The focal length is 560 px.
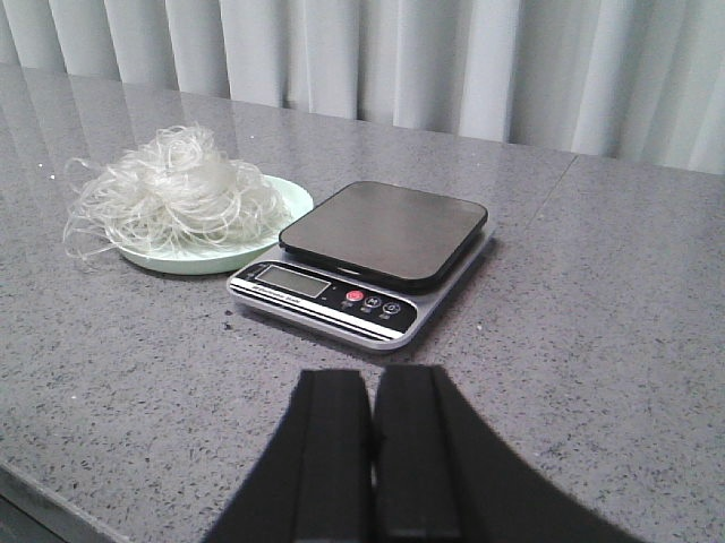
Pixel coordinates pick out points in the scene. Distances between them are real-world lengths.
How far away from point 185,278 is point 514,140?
1.641ft

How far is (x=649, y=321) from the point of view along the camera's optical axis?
15.88 inches

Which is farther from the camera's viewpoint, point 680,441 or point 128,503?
point 680,441

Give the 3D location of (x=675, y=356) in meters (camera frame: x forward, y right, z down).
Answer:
(0.371, 0.209, 0.065)

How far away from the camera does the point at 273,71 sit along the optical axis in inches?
35.15

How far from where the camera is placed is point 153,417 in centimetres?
32.5

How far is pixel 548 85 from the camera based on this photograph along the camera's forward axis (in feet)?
2.351

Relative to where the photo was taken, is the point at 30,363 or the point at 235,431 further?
the point at 30,363

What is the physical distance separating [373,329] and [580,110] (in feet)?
1.578

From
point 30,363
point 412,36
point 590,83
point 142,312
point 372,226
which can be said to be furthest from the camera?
point 412,36

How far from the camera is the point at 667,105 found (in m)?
0.657

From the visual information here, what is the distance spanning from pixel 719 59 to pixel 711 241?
23.4 centimetres

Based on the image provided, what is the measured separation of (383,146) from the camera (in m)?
0.730

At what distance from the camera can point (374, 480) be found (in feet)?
0.267

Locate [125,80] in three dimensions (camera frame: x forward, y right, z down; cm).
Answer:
(104.5, -43.5, -33.0)

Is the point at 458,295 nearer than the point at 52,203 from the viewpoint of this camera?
Yes

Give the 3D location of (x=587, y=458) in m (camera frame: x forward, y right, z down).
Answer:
(0.300, 0.122, 0.107)

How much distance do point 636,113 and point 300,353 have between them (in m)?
0.537

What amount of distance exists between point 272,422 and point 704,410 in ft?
0.828

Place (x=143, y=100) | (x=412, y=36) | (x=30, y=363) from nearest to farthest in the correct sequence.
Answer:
(x=30, y=363)
(x=412, y=36)
(x=143, y=100)

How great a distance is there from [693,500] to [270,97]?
0.807m

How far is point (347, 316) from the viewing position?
37.4 cm

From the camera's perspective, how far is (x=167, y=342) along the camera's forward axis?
1.262 ft
